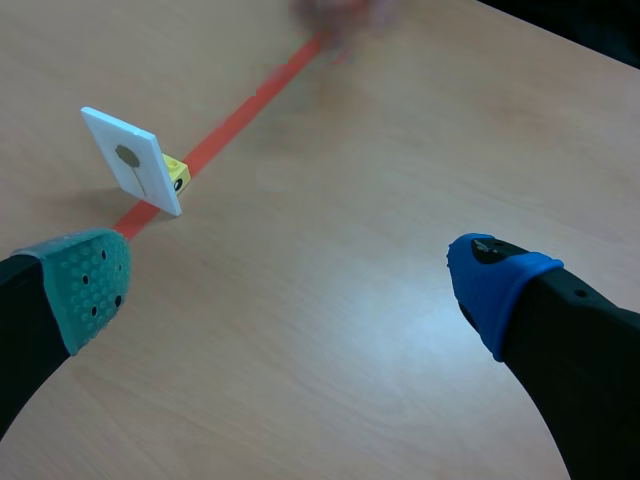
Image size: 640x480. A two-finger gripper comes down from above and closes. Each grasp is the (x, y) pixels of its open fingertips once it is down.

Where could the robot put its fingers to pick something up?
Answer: [[82, 129], [177, 179]]

